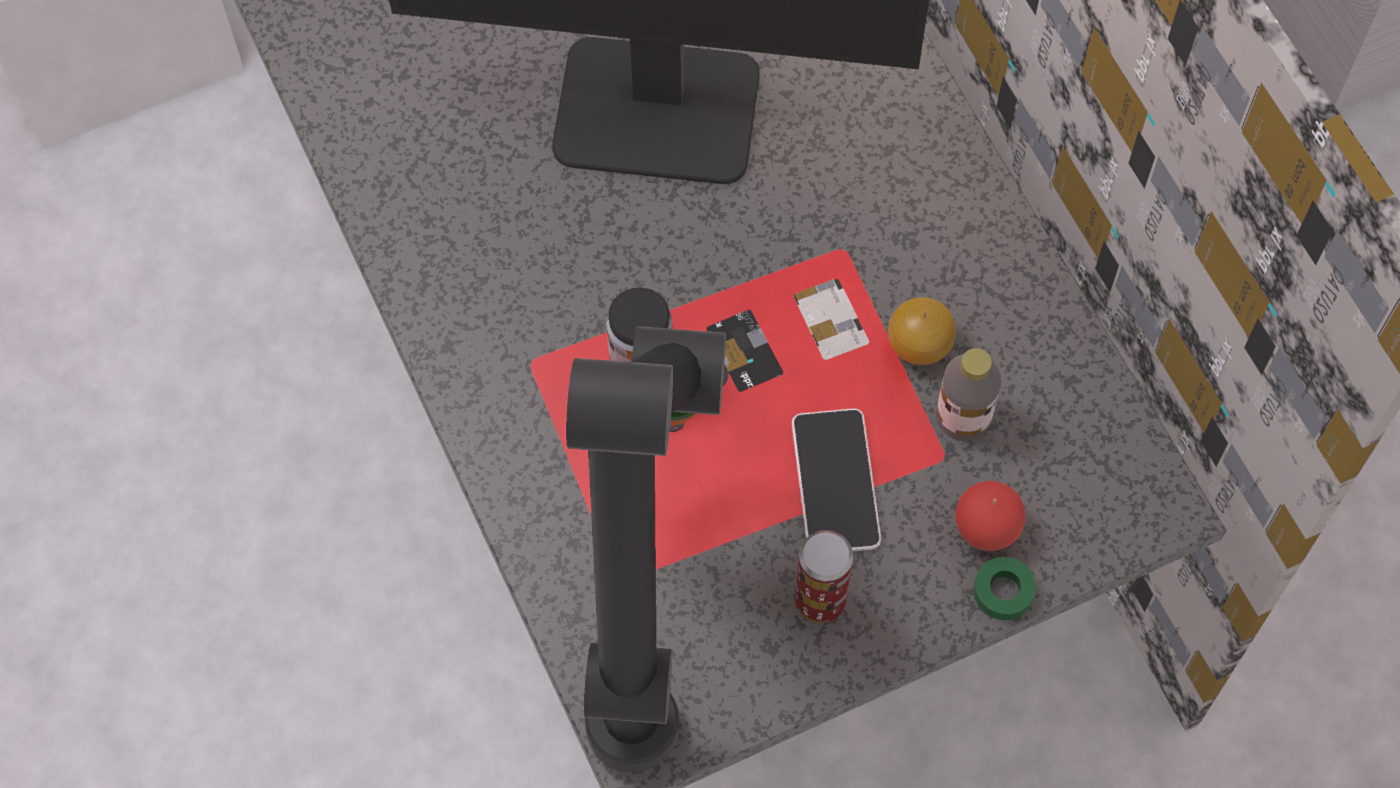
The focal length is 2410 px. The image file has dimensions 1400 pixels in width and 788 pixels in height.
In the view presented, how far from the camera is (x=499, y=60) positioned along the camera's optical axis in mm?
2756

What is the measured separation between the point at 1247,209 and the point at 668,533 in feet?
2.235

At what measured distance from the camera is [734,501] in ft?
8.296

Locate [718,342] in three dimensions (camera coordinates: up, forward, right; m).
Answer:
(0.044, 2.072, 0.016)

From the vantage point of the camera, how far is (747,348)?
8.537ft

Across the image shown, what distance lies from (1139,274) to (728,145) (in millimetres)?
512

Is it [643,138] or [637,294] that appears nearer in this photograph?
[637,294]

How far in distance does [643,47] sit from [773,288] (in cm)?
29.7

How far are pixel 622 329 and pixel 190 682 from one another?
1200mm

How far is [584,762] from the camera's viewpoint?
130.55 inches

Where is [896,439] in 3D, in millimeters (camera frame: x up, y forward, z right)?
(-48, 2558, 208)

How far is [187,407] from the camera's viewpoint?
3.541 metres

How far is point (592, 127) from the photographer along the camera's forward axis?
8.882 feet

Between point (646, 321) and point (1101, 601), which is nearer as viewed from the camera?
point (646, 321)

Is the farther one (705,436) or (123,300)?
(123,300)

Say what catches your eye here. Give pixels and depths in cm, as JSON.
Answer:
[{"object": "card", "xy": [831, 319], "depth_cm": 261.6}]

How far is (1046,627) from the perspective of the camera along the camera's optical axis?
339.6 centimetres

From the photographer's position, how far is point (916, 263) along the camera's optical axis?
2.646 meters
